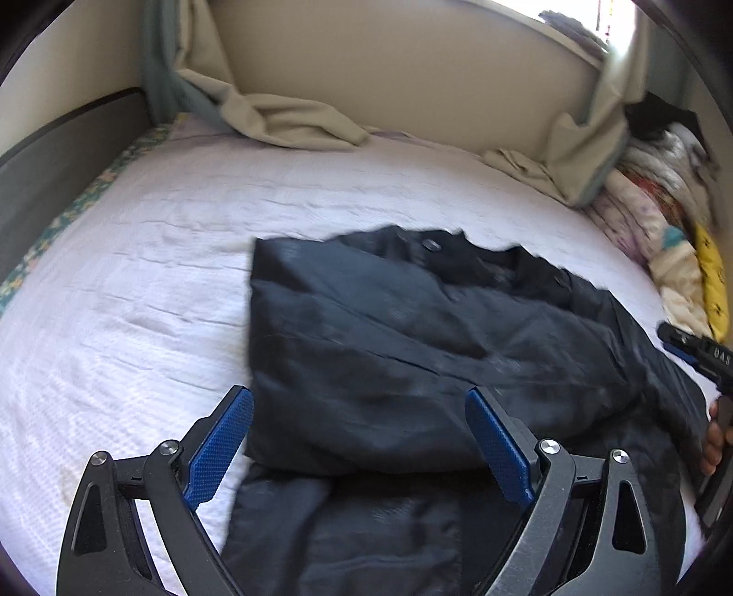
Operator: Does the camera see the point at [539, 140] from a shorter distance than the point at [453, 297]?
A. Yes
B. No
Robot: B. No
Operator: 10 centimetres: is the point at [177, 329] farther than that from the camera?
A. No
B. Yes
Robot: B. Yes
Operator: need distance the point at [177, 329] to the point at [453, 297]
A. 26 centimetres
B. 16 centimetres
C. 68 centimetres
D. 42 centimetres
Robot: A. 26 centimetres
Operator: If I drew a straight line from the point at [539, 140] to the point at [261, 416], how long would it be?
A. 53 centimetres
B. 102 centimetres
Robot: B. 102 centimetres
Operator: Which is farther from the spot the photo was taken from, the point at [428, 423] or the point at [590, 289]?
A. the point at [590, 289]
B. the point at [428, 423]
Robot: A. the point at [590, 289]
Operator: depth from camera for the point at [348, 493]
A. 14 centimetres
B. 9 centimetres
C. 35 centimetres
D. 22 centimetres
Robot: A. 14 centimetres
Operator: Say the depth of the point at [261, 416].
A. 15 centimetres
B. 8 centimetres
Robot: A. 15 centimetres
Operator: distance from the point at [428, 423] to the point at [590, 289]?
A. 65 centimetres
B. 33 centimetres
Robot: B. 33 centimetres
